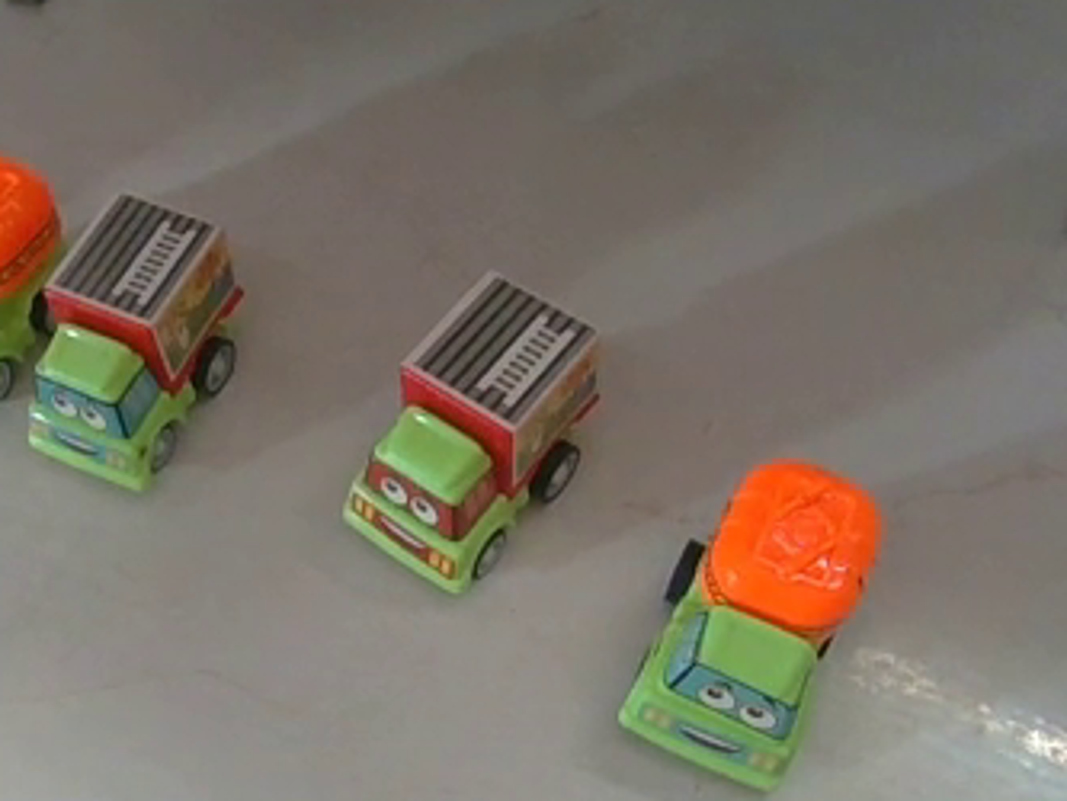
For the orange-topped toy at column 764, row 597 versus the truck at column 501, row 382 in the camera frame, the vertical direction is down.
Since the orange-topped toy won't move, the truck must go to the right in the image to meet it.
